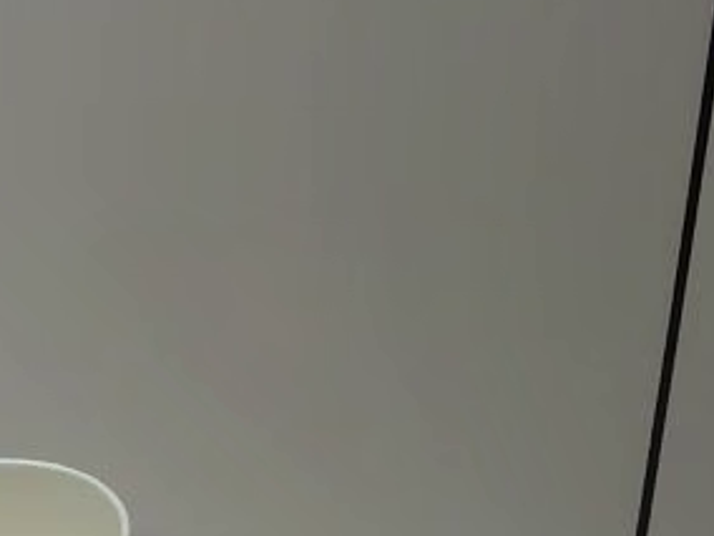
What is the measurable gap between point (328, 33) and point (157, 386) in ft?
0.555

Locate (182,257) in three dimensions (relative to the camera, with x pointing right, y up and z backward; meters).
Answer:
(-0.072, 0.004, -0.406)

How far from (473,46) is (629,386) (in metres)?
0.145

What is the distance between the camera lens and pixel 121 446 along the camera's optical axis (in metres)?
0.442

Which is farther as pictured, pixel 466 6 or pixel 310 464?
pixel 310 464

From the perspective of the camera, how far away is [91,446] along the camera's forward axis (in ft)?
1.458

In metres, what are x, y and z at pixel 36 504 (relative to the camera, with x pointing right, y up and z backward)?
(-0.099, -0.073, -0.297)

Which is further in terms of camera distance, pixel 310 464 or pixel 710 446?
pixel 310 464

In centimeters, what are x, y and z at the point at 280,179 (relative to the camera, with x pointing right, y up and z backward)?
(-3.0, 3.4, -38.8)

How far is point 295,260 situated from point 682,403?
0.161 m

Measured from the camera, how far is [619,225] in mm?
372

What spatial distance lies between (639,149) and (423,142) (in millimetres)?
77

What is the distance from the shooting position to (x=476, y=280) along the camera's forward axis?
38.9cm

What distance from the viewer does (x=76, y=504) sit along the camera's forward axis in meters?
0.291

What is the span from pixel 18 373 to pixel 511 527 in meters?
0.228

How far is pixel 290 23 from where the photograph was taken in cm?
36.8

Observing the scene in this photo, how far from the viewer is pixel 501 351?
39.6 cm

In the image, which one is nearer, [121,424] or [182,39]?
[182,39]

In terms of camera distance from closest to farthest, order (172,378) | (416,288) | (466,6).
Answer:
1. (466,6)
2. (416,288)
3. (172,378)

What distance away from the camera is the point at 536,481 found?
0.413 m

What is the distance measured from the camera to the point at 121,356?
1.399 ft

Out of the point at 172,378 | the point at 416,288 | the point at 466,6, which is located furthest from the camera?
the point at 172,378

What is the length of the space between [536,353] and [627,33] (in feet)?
0.409
